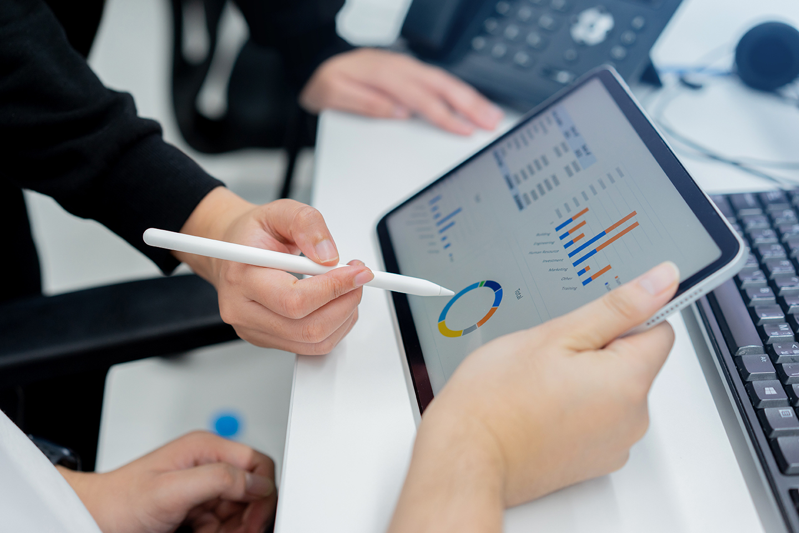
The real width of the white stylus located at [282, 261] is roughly 0.008 m.
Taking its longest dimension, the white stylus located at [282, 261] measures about 0.162 m.
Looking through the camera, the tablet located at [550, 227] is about 0.335 m away.
